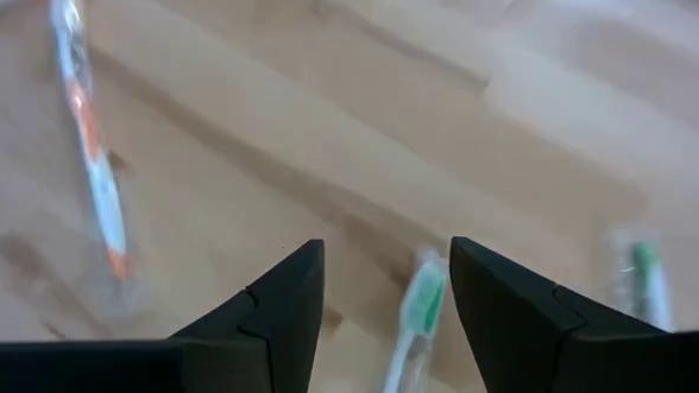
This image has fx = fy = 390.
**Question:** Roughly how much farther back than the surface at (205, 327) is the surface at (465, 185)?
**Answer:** Approximately 134 millimeters.

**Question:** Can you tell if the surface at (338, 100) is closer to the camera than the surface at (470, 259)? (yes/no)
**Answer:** No.

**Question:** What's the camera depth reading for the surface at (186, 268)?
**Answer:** Approximately 198 millimeters.

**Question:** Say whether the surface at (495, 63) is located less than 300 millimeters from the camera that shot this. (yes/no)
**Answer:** Yes.

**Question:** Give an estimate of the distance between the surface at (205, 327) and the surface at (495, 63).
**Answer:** Approximately 206 millimeters.

